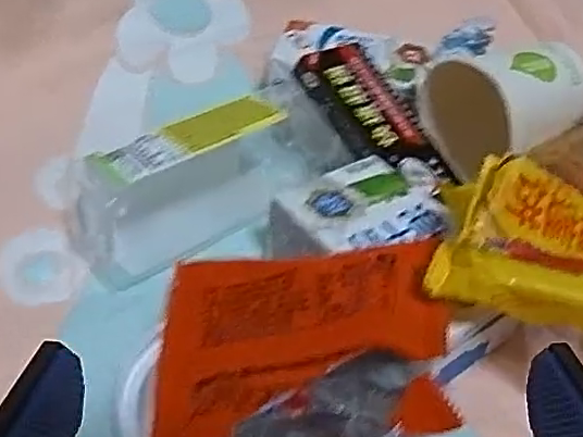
Looking at this image, is the white paper cup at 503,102 narrow enough for a gripper whose fingers open to 70 millimeters? Return JSON.
=> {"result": true}
In terms of the image's left and right, which way does the yellow wrapper at 550,253 go to reach the orange wrapper at 248,333? Return JSON.
=> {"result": "left"}
Moving the orange wrapper at 248,333 toward the white paper cup: is that a move to the left or to the right in this view? Return JSON.
=> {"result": "right"}
For reaching the white paper cup, does the orange wrapper at 248,333 go up or down in the picture? Return JSON.
=> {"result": "up"}
which way does the white paper cup move in the image to get to the yellow wrapper at 550,253, up or down? Return JSON.
=> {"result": "down"}
